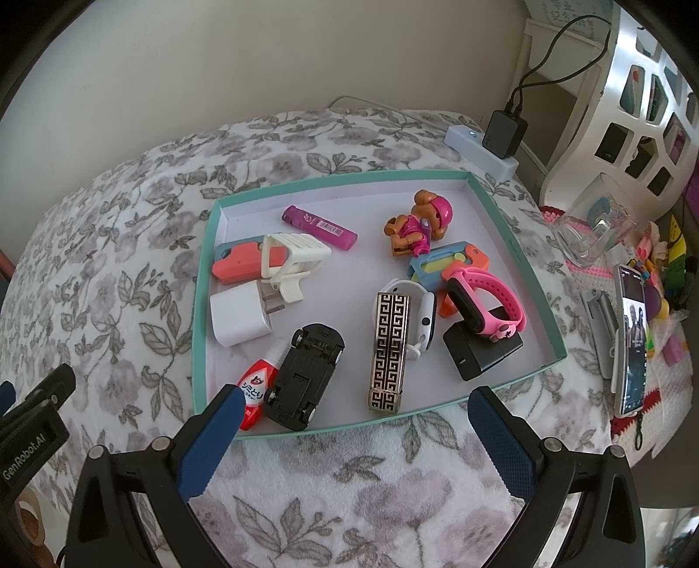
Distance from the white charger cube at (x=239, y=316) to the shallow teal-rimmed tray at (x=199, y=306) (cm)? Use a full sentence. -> The actual distance between the shallow teal-rimmed tray at (x=199, y=306) and the white charger cube at (x=239, y=316) is close to 4.2 cm.
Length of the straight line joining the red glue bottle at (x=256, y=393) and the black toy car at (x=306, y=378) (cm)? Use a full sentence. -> The distance of the red glue bottle at (x=256, y=393) from the black toy car at (x=306, y=378) is about 3.9 cm.
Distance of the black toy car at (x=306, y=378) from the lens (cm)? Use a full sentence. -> The distance from the camera to the black toy car at (x=306, y=378) is 17.1 cm.
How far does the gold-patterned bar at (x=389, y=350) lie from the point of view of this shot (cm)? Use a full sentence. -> From the lens, the gold-patterned bar at (x=389, y=350) is about 17.0 cm away.
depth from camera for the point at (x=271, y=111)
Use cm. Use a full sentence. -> The camera sees the point at (x=271, y=111) at a depth of 41.6 cm.
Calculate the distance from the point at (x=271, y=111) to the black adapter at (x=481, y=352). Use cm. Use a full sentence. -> Measured in 3D, the distance from the point at (x=271, y=111) to the black adapter at (x=481, y=352) is 55.2 cm.
